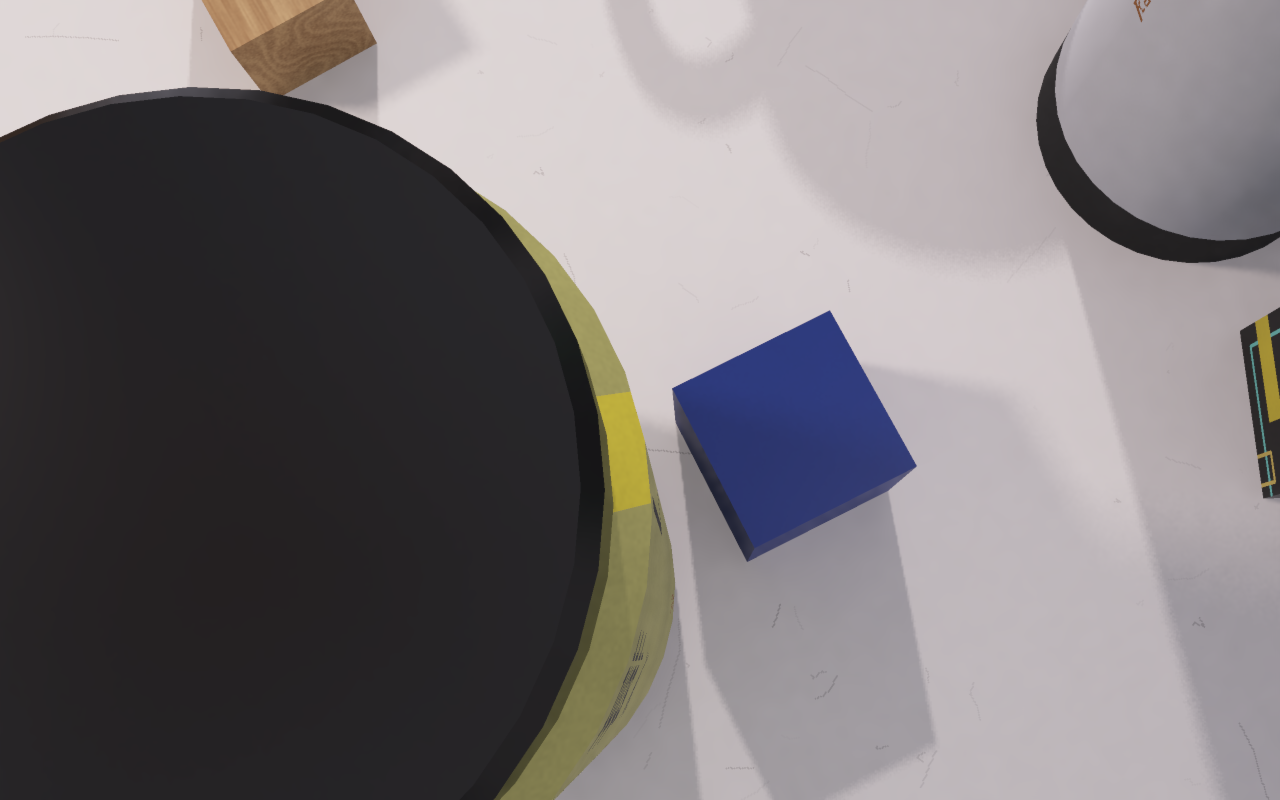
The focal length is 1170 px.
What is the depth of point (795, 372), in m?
0.23
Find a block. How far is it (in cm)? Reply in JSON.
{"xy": [790, 435], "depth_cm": 22.3}
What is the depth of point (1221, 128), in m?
0.21
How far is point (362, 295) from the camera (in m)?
0.11
